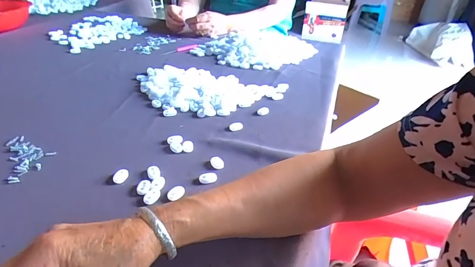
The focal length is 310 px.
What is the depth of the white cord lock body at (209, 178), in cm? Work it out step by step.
Edges: (198, 180), (217, 176)
Real size ≈ 2.5 cm
Size in pixels = √((217 − 198)² + (180 − 176)²) = 19 px
Depth = focal length × real size ÷ size in pixels = 310 × 2.5 ÷ 19 = 40.8 cm
